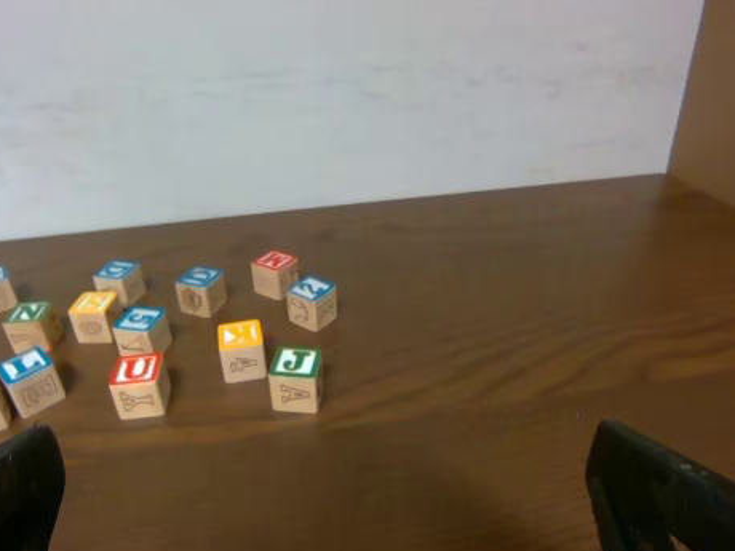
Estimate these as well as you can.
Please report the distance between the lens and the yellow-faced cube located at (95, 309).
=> About 39.8 cm.
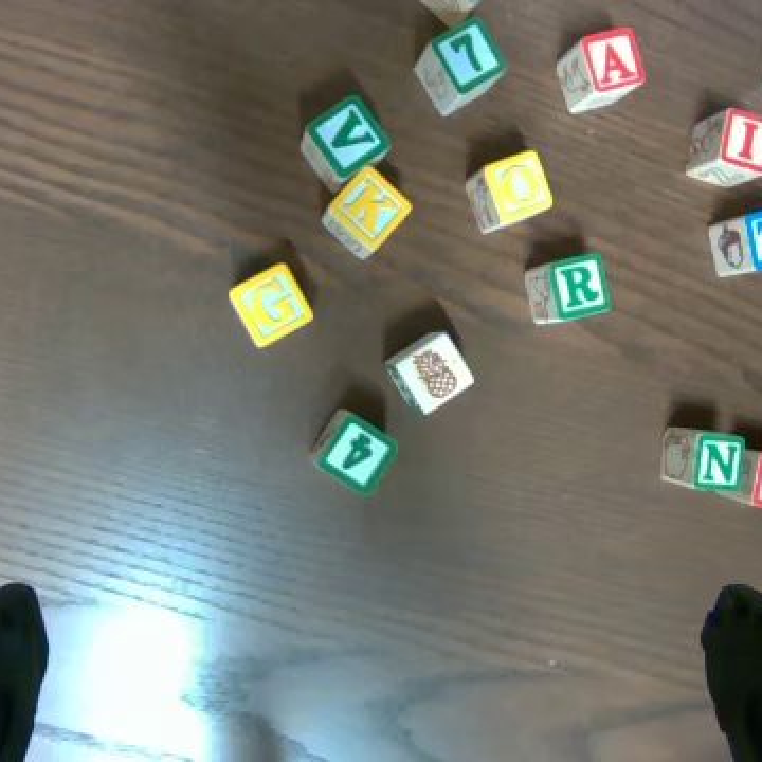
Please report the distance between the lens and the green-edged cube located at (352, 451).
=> About 32.7 cm.
